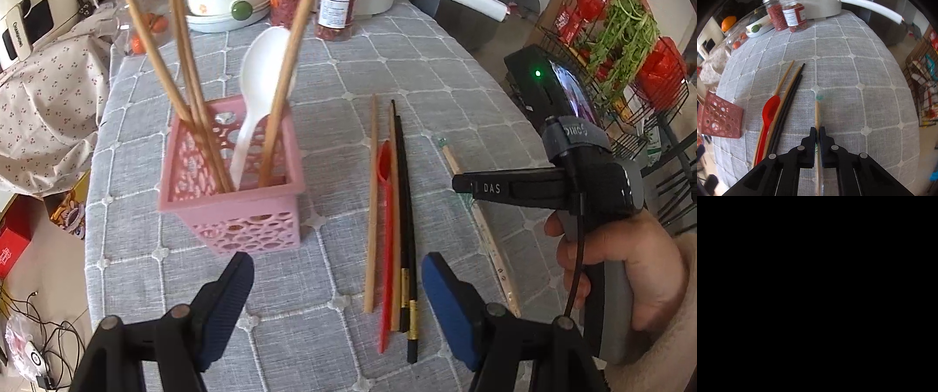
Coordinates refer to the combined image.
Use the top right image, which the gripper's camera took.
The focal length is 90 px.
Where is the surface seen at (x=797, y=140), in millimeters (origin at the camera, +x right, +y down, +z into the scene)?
(-29, 49, 125)

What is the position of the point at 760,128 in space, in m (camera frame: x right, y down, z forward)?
(-0.100, 0.039, 0.135)

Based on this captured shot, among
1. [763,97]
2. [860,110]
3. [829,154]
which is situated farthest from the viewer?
[763,97]

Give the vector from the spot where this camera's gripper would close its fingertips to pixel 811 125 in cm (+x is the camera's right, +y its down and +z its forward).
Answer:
(-1.1, -1.0, 0.0)

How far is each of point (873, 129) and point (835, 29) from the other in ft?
0.83

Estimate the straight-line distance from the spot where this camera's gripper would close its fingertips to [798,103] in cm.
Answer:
5.3

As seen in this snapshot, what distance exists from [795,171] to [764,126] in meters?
0.10

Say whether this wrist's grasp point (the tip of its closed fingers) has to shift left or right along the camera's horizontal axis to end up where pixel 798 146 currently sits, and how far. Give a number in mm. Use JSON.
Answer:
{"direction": "left", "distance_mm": 19}

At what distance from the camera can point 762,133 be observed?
12.6 centimetres

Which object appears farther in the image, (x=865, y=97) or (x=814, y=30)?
(x=814, y=30)

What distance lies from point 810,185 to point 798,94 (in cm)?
14.6

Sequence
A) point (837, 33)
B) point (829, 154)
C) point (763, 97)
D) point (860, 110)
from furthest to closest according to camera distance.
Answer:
1. point (837, 33)
2. point (763, 97)
3. point (860, 110)
4. point (829, 154)

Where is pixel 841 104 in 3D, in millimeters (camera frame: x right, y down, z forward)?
(34, -2, 132)

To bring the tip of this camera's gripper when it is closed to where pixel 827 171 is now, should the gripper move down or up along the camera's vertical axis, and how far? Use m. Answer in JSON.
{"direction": "down", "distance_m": 0.056}

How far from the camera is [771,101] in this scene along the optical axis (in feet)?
0.44

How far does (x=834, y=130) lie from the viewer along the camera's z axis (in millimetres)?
123

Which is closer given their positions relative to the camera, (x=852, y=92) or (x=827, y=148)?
(x=827, y=148)

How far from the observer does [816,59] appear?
0.527 ft

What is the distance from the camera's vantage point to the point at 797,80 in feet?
0.49

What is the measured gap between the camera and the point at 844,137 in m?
0.12

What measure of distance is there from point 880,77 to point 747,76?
0.29 meters

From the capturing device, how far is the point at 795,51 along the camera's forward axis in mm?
173

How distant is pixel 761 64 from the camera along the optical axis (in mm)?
177

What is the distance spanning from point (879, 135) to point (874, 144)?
0.62 inches

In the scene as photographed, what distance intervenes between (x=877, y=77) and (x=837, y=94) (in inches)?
3.33

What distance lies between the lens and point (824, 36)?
17.9 cm

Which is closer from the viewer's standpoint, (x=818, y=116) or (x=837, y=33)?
(x=818, y=116)
